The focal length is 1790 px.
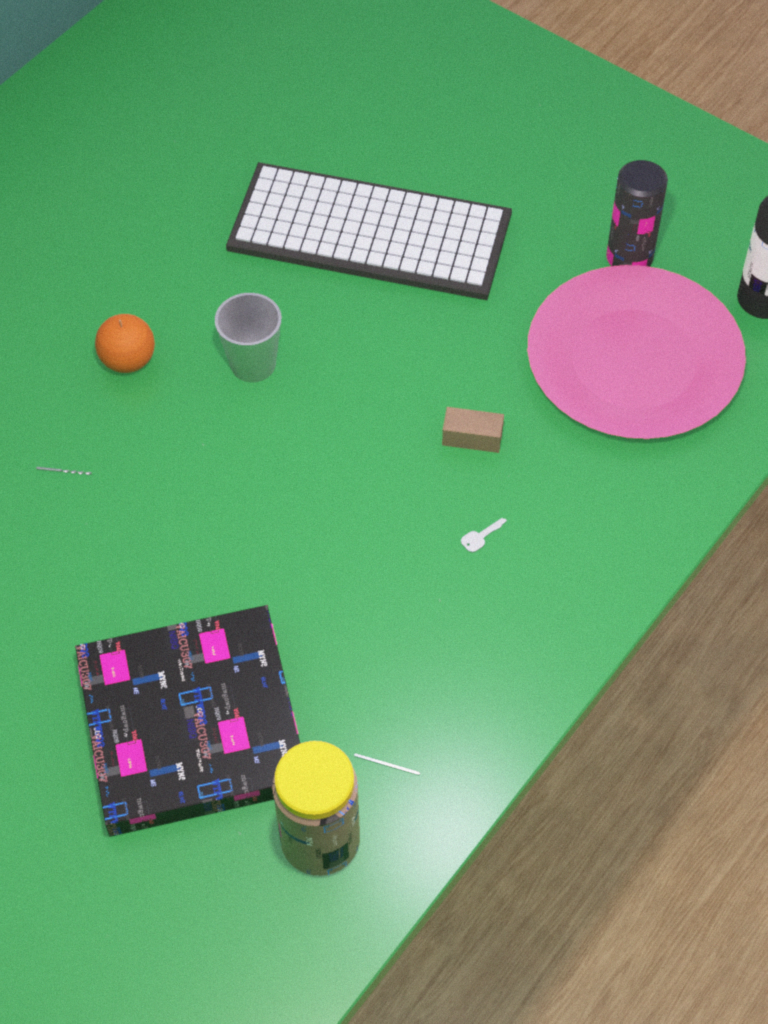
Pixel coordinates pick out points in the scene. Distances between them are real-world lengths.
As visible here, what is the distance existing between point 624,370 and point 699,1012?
1006 millimetres

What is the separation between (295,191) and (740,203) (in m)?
0.510

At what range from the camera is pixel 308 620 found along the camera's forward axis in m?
1.768

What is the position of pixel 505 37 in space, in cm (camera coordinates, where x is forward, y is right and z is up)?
(220.2, 14.9, 58.3)

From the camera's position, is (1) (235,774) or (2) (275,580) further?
(2) (275,580)

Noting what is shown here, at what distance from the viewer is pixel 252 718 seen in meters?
1.677

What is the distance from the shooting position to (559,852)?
2.578 metres

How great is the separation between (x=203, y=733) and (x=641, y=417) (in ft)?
1.892

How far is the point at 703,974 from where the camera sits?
97.70 inches

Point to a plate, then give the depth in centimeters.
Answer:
(636,351), 193.7 centimeters

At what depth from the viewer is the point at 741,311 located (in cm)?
197.1

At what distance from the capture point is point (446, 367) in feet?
6.341

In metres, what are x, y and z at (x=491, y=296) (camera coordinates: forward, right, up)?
(1.985, 0.119, 0.239)

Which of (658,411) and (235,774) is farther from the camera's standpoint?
(658,411)

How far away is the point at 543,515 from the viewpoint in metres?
1.831

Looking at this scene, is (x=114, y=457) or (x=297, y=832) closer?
(x=297, y=832)

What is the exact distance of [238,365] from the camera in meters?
1.896

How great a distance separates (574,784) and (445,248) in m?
0.965
